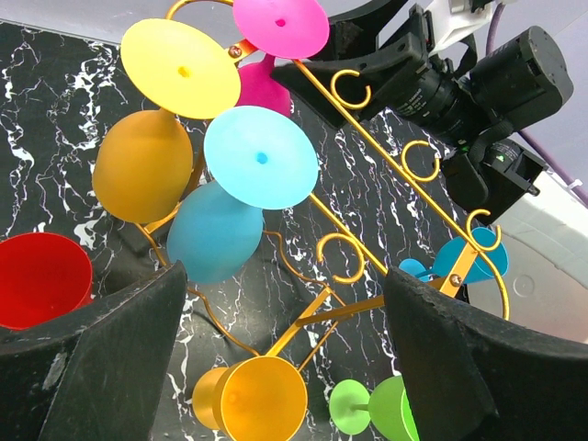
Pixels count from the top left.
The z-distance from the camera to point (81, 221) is 0.480 m.
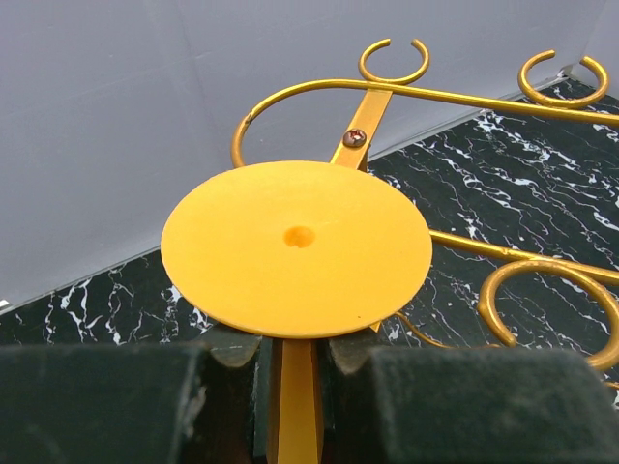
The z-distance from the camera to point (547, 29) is 0.700 m.
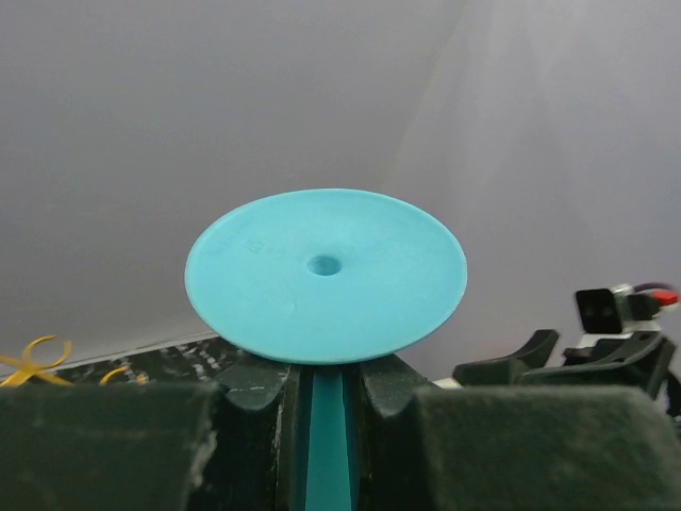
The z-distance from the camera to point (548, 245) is 0.728 m.
